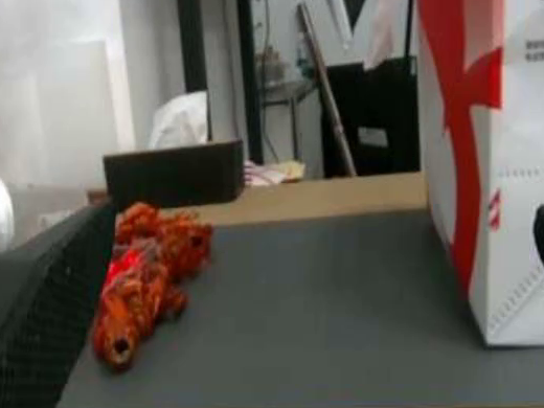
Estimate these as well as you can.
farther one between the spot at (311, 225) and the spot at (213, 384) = The spot at (311, 225)
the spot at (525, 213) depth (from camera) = 13.3 in
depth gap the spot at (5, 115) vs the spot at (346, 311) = 23.2 in
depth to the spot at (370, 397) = 13.1 in
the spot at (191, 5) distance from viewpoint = 41.2 in
